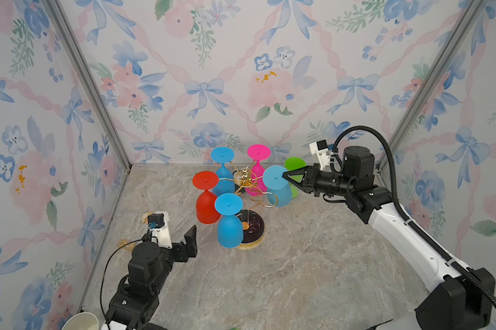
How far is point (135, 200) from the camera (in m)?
1.111
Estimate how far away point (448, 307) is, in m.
0.418
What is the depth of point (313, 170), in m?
0.670
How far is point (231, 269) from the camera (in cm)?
92.3
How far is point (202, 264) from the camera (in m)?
0.936
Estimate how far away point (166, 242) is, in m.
0.647
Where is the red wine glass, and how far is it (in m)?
(205, 180), 0.773 m
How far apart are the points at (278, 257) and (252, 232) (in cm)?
13.0
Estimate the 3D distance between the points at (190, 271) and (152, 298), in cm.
35.9
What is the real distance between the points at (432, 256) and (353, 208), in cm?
17.6
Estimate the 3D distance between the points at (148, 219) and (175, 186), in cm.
55.2
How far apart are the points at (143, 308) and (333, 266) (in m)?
0.659
